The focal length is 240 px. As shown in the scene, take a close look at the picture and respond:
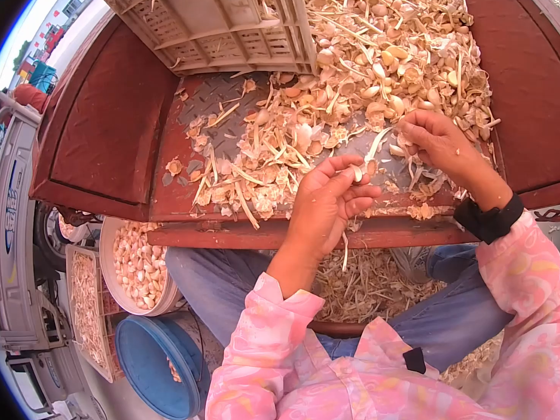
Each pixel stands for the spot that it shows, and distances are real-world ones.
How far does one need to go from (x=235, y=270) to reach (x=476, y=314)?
0.414m

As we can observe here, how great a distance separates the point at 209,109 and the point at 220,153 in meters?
0.100

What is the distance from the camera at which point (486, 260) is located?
19.3cm

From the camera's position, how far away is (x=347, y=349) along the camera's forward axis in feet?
1.079

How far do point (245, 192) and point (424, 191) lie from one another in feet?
0.828

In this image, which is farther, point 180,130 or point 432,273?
point 432,273

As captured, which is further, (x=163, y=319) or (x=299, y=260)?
(x=163, y=319)

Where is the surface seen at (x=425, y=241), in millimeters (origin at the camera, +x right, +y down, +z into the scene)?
(210, 47, 290)

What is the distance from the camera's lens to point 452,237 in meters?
0.283

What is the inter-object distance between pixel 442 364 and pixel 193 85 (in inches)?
27.19

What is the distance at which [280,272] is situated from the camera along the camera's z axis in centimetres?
23.6

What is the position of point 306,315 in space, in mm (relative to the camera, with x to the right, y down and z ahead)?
(26, 117, 242)

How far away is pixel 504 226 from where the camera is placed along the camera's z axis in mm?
161

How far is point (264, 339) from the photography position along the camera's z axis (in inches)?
9.32

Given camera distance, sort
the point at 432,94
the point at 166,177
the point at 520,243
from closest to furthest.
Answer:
1. the point at 520,243
2. the point at 432,94
3. the point at 166,177

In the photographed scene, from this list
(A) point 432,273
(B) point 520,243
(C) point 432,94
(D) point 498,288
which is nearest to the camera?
(B) point 520,243

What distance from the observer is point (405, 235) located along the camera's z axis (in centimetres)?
29.8

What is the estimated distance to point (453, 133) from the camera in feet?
0.623

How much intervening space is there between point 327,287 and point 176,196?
488 millimetres

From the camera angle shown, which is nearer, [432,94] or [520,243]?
[520,243]

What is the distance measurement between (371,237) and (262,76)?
33.6cm

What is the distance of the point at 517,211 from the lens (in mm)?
149

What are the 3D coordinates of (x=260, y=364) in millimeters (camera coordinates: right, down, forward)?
(-31, 179, 232)
